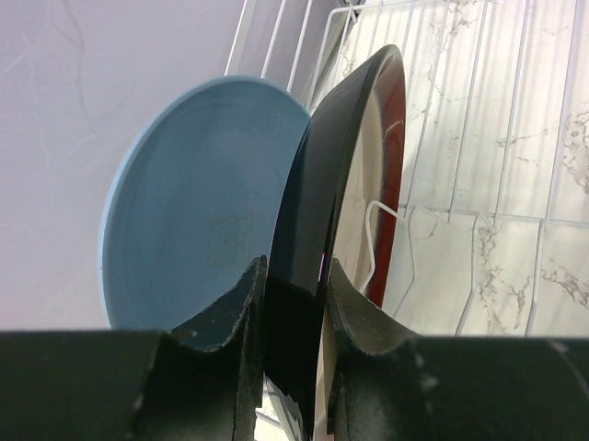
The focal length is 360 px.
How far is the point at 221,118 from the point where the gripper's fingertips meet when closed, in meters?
0.083

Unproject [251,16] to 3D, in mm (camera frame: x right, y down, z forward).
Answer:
(-44, -188, 328)

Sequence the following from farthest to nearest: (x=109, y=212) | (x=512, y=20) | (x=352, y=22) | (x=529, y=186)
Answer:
(x=352, y=22)
(x=512, y=20)
(x=529, y=186)
(x=109, y=212)

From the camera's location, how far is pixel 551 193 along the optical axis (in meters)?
0.256

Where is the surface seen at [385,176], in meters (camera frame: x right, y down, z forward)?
(0.058, -0.030, 0.244)

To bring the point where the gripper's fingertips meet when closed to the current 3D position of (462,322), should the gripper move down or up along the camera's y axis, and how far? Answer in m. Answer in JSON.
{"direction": "down", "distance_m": 0.055}

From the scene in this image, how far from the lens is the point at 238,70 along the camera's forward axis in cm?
33.8

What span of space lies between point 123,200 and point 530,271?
0.261 m

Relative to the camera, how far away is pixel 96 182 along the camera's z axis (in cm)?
27.5

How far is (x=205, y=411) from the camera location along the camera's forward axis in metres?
0.058

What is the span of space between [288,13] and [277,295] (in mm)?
333

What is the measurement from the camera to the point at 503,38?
29.5 cm

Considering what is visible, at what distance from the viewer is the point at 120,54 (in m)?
0.254

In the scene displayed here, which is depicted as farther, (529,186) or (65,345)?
(529,186)

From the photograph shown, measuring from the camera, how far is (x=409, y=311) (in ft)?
0.928

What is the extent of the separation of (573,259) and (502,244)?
4.3cm

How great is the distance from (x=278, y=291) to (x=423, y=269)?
198 millimetres

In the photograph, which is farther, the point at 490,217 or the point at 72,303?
the point at 72,303

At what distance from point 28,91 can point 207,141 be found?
0.139 metres

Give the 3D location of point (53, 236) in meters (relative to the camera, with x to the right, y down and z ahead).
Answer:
(-0.183, 0.011, 0.265)

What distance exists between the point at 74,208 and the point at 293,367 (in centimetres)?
23.9

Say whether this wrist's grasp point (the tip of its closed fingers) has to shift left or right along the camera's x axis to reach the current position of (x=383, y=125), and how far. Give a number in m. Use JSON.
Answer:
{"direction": "right", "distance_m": 0.052}

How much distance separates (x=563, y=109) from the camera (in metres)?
0.264

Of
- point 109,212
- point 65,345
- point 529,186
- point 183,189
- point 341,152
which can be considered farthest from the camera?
point 529,186

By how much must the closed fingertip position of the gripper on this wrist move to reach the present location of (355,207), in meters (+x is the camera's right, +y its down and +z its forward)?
(0.037, -0.028, 0.081)

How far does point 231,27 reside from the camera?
1.039ft

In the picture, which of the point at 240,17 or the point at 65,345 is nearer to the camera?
the point at 65,345
